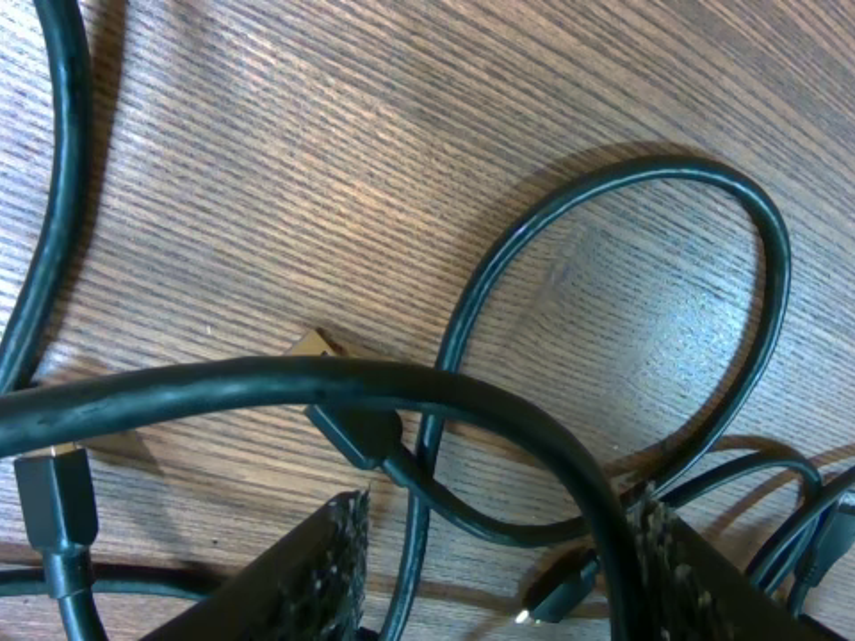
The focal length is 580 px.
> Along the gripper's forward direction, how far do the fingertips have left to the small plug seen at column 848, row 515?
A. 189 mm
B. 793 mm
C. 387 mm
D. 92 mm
D
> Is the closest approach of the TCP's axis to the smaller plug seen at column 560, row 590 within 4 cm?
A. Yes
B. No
B
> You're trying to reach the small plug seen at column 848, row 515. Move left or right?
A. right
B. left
A
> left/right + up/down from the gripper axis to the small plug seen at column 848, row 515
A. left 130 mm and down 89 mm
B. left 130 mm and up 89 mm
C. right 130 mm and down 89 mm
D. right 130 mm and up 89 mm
C
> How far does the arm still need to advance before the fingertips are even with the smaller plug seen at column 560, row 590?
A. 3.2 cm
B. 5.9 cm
B
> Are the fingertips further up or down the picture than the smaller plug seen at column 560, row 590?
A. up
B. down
A
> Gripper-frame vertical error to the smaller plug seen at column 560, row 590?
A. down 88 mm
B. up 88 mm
A
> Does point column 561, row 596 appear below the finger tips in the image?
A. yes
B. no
A
